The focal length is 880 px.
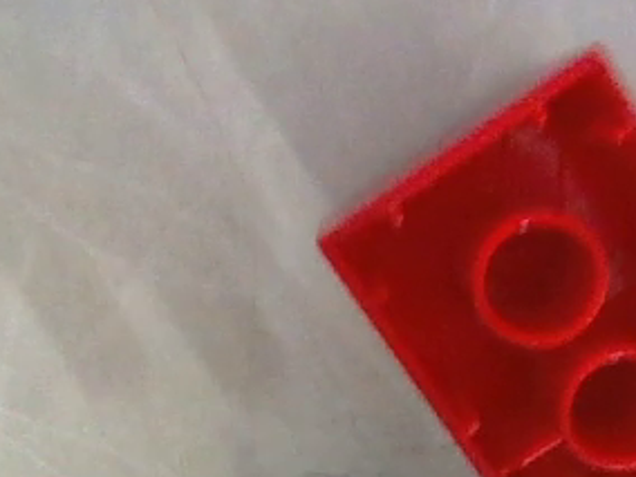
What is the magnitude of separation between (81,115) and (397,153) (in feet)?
0.121

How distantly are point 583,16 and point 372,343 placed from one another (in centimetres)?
4.5

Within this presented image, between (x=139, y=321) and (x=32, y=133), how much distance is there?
0.082ft

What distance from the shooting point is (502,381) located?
0.087 meters

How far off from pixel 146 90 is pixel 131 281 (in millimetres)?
22

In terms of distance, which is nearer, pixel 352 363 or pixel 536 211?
pixel 536 211

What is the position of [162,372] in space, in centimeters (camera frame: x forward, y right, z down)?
(10.9, -1.9, 1.7)

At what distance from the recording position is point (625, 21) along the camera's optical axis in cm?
10.3

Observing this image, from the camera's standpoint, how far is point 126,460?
0.361 ft

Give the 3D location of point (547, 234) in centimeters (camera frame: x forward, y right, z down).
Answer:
(8.6, 2.2, 0.0)

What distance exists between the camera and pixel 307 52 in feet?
0.340

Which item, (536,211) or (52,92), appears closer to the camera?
(536,211)

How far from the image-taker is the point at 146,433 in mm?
110

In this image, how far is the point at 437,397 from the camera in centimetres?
8.7

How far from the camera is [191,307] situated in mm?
108

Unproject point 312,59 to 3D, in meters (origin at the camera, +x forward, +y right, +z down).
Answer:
(0.104, -0.001, -0.020)

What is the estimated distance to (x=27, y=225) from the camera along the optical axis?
0.350ft

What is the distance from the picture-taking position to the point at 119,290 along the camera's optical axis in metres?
0.107

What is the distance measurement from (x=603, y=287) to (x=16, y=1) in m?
0.072

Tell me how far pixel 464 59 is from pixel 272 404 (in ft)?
0.155
